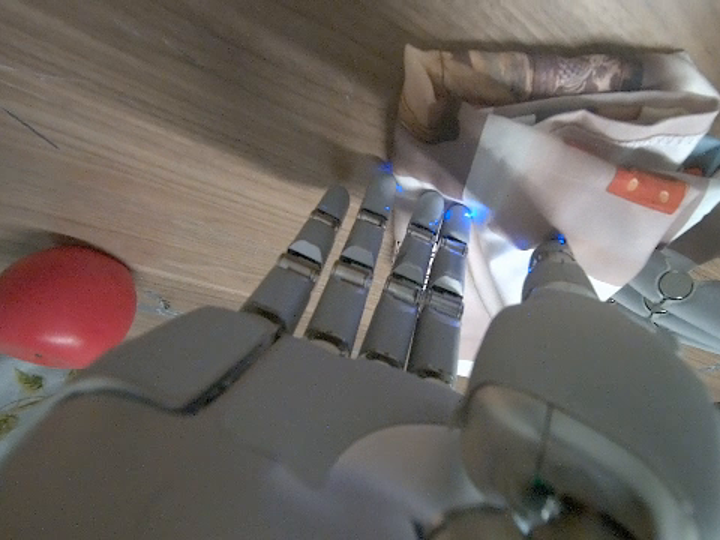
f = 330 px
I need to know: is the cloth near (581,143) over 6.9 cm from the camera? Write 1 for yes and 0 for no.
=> 1
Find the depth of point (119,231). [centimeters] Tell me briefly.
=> About 24.9 cm from the camera.
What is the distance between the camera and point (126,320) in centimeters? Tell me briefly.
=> Estimated at 26.8 cm.
